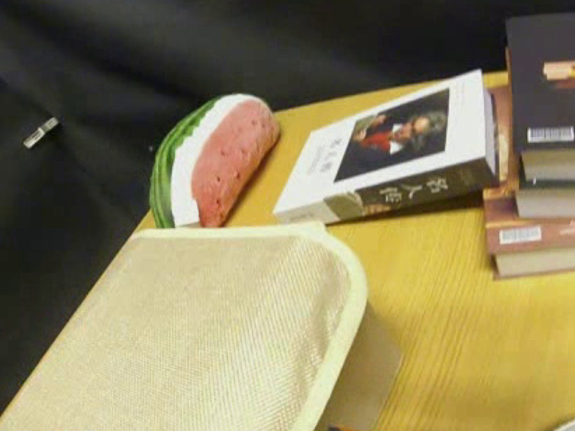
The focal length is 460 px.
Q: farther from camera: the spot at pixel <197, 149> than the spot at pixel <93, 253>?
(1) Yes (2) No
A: (2) No
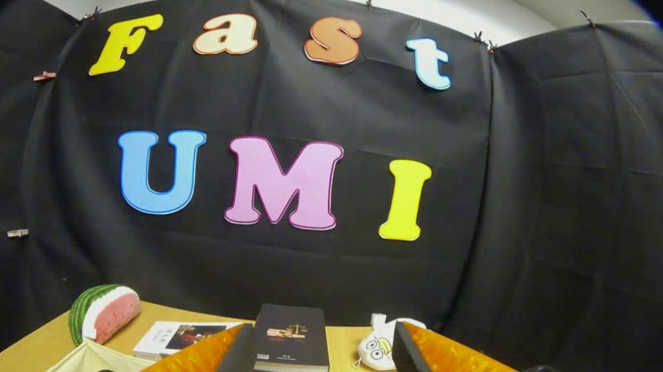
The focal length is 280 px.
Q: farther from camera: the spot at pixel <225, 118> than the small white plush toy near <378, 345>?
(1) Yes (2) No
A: (1) Yes
